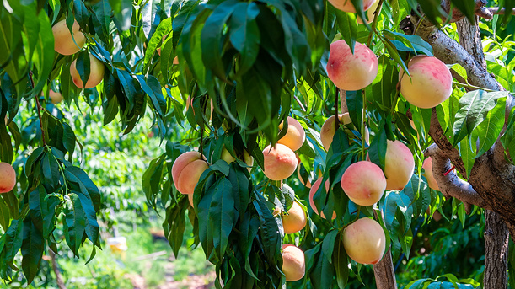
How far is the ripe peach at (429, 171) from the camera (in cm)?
168.6
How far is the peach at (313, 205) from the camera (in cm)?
116.7
